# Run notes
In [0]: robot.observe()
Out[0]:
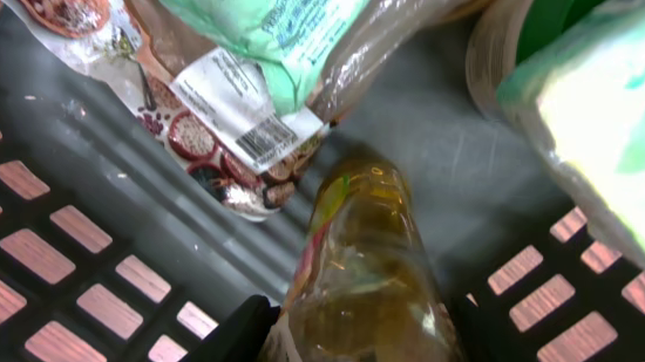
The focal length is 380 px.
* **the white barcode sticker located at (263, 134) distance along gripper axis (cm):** 7.2
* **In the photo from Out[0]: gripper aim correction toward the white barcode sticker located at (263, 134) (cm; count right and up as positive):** [-3.4, 2.3]
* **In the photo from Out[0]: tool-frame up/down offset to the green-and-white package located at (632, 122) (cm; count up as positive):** 5.1
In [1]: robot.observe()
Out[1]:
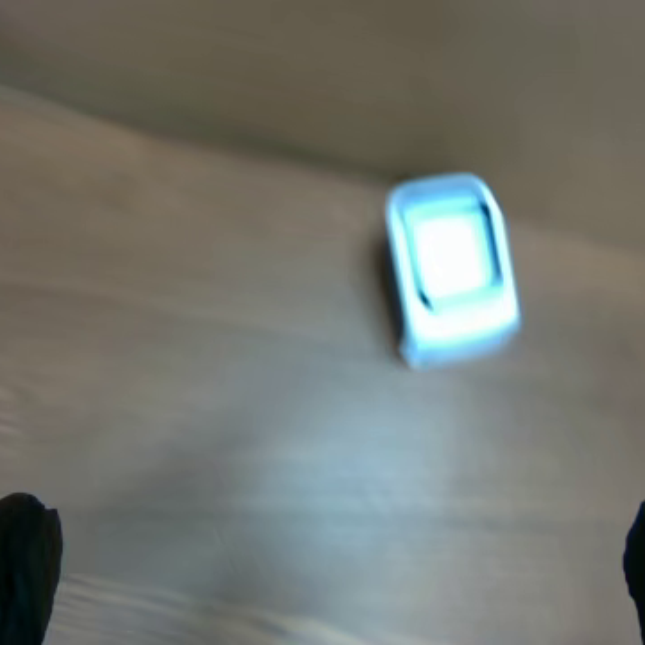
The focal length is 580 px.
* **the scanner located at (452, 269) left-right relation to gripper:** right
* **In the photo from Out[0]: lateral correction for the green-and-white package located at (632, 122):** right
